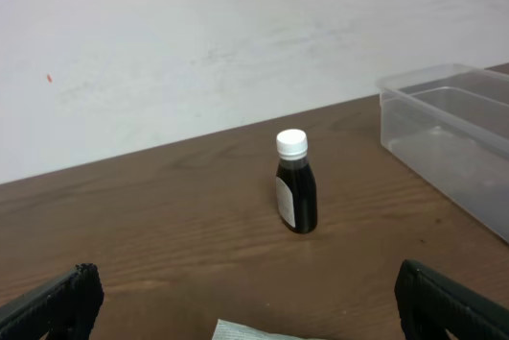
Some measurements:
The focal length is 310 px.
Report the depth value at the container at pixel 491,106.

39.5cm

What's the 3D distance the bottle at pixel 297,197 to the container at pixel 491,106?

29.5cm

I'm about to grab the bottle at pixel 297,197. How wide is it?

3.8cm

